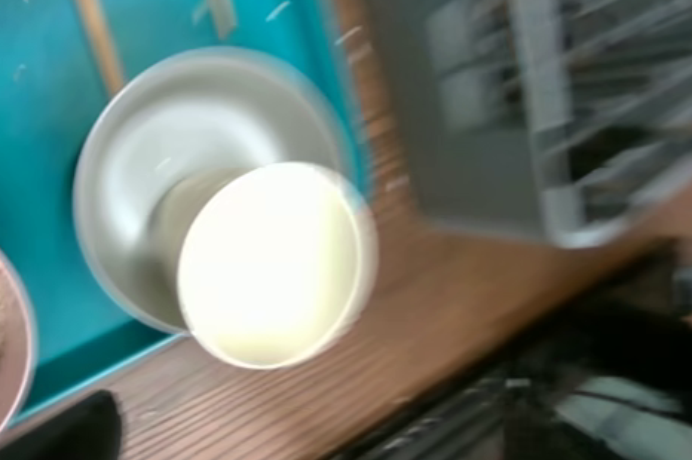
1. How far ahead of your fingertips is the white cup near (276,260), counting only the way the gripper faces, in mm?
88 millimeters
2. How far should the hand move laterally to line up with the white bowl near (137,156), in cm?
Left 8.1 centimeters
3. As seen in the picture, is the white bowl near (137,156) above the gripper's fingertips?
Yes
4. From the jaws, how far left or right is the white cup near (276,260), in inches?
Left 0.5 inches
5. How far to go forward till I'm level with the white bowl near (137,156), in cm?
14.4 centimeters
